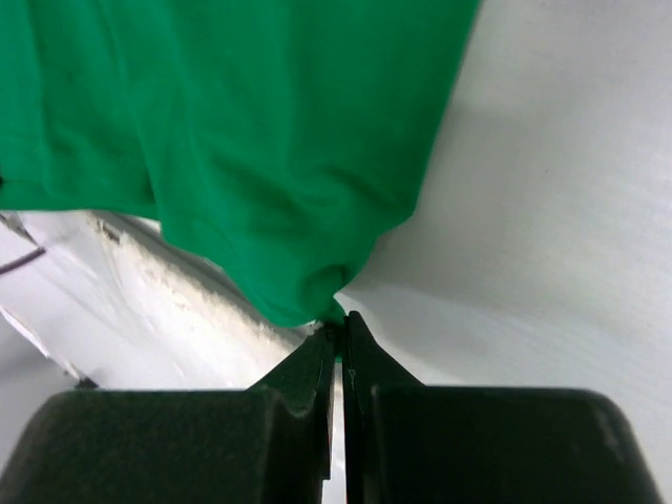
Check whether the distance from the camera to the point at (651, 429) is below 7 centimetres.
no
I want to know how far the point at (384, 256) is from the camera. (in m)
The point at (384, 256) sits about 0.148 metres away.
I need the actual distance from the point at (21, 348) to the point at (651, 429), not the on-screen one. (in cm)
About 117.0 centimetres, straight-line.
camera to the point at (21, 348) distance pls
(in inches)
Close to 36.9 inches.
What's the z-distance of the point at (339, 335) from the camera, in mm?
About 118 millimetres.
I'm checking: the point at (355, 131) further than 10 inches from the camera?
no
